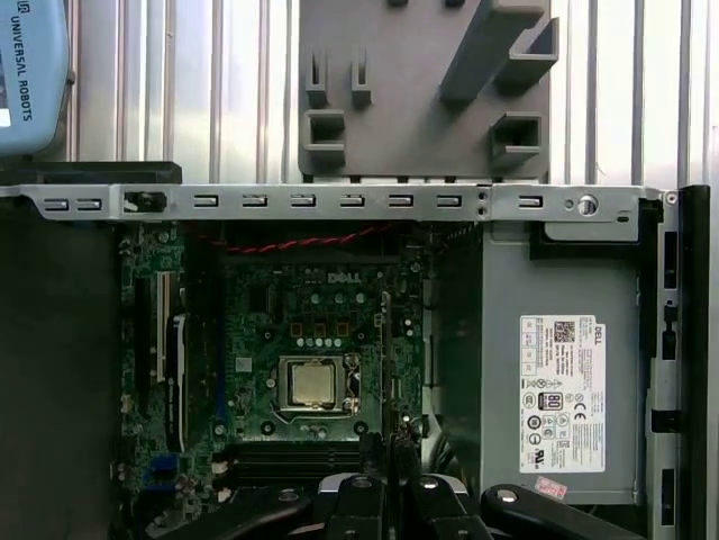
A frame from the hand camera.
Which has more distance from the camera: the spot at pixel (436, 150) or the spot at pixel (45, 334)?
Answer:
spot at pixel (436, 150)
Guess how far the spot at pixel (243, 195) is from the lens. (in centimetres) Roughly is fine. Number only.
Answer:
20
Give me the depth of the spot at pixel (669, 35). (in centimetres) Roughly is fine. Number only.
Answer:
37
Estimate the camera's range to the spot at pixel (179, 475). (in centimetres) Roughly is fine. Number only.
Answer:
36
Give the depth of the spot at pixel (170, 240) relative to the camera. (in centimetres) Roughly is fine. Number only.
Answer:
36
